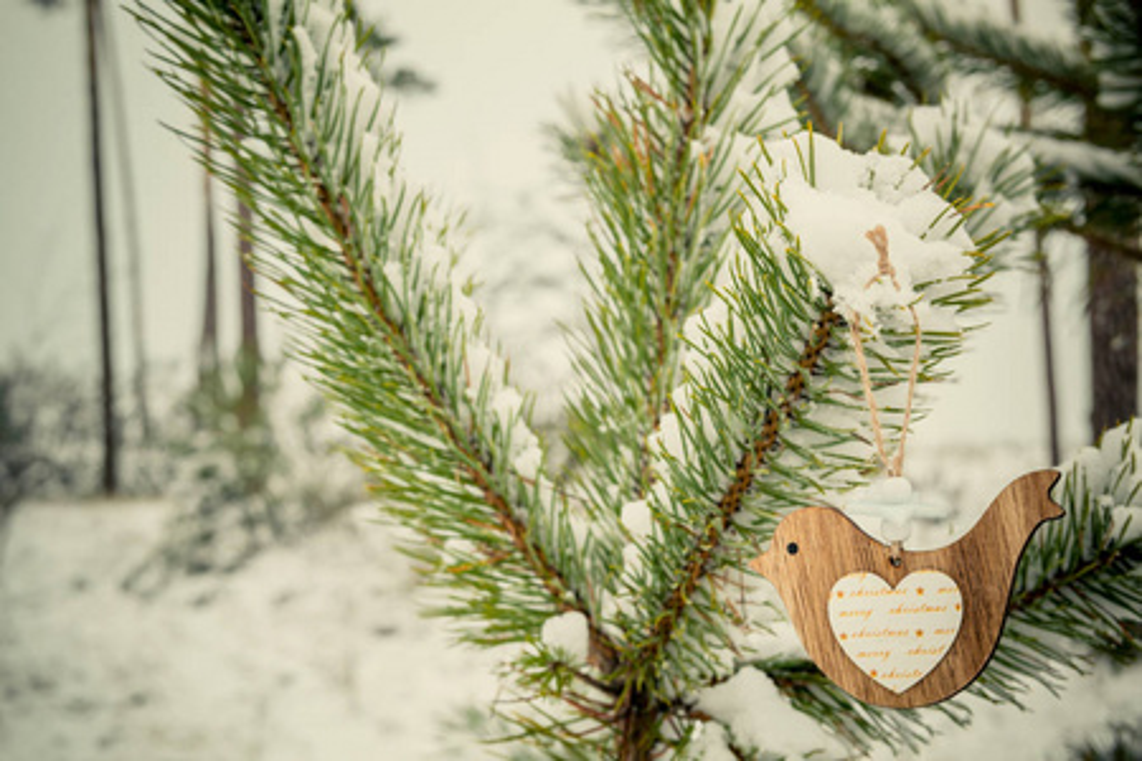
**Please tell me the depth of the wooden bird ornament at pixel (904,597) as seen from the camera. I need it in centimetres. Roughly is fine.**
24 centimetres

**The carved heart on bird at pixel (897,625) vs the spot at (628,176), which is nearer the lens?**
The carved heart on bird at pixel (897,625)

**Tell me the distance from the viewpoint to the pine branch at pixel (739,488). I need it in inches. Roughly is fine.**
10 inches

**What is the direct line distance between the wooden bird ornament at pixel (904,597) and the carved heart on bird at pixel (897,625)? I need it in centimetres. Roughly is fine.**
1 centimetre

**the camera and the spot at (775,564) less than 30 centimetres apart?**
Yes

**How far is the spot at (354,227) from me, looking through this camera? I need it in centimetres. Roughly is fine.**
27 centimetres

